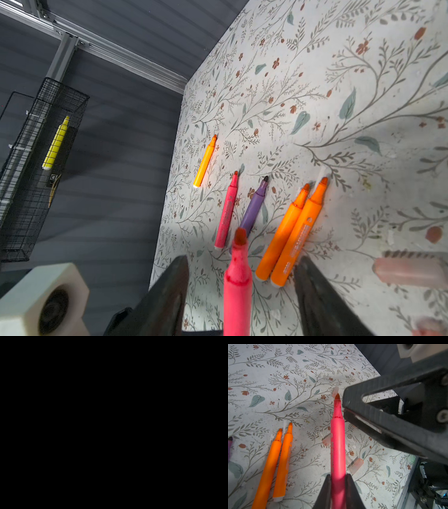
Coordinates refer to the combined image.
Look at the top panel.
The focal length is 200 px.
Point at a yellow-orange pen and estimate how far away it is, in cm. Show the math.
Location: (205, 162)
Endpoints: (195, 188), (215, 134)
Apparent span = √((215 - 195)² + (188 - 134)²) = 58 px
Real span ≈ 12.1 cm
Depth = focal length × real span / apparent span = 200 × 12.1 / 58 = 41.7 cm
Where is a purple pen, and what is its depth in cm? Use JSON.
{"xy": [254, 204], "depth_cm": 27.3}
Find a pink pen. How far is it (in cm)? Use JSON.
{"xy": [228, 211], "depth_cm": 32.6}
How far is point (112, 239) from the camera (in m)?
0.596
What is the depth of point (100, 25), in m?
0.629
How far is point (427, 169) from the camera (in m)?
0.144
